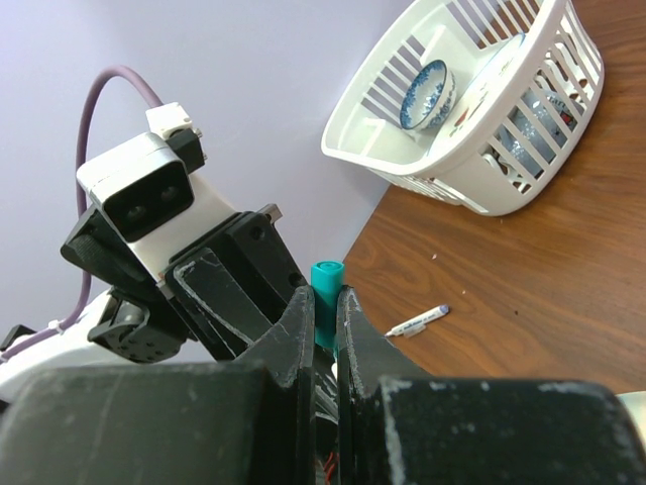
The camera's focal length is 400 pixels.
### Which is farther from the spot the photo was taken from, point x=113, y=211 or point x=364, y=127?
Point x=364, y=127

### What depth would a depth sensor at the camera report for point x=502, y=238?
49.8 centimetres

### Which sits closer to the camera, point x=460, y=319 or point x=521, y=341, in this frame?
Point x=521, y=341

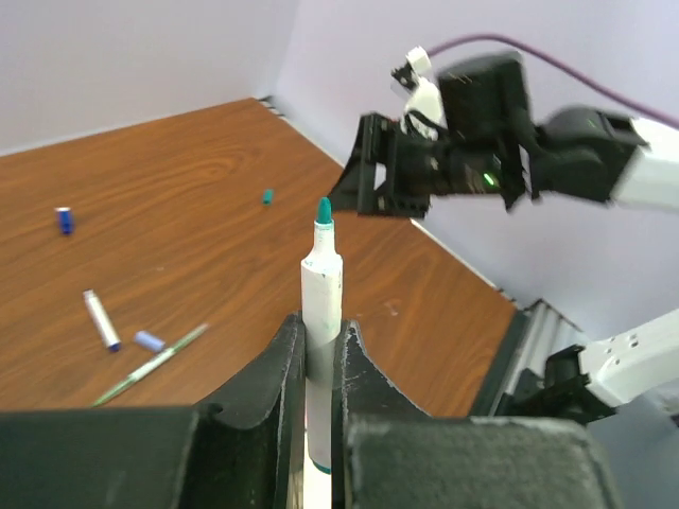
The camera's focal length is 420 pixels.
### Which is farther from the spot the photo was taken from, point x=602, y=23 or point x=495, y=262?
Point x=495, y=262

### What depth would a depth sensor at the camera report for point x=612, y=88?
60.7 centimetres

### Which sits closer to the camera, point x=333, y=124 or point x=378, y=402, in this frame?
Point x=378, y=402

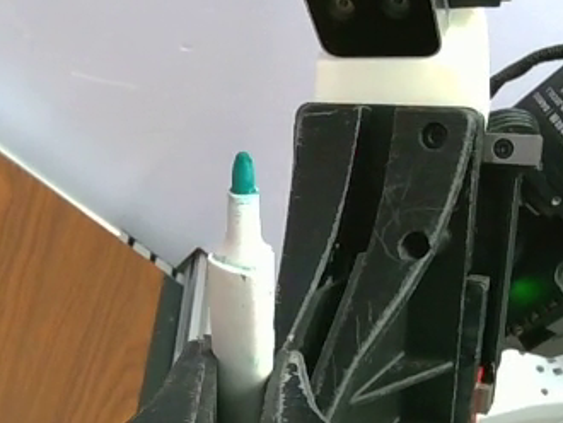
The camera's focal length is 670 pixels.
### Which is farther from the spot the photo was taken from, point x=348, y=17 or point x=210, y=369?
Point x=348, y=17

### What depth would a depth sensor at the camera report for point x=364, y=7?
21.0 centimetres

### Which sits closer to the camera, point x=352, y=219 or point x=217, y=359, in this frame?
Point x=217, y=359

